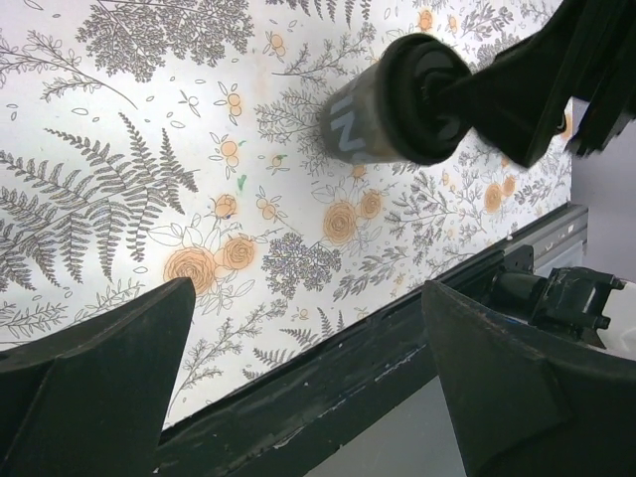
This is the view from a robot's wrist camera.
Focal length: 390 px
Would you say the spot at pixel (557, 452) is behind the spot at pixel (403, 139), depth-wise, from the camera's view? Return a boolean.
False
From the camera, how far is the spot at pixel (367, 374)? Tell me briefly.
It's about 0.429 meters away.
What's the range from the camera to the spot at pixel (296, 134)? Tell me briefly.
About 0.331 meters from the camera.
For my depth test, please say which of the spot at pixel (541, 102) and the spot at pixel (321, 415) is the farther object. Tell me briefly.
The spot at pixel (321, 415).
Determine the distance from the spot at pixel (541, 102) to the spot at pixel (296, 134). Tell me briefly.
Best guess: 0.185 meters.
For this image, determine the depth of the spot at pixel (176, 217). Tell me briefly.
Its depth is about 0.284 meters.
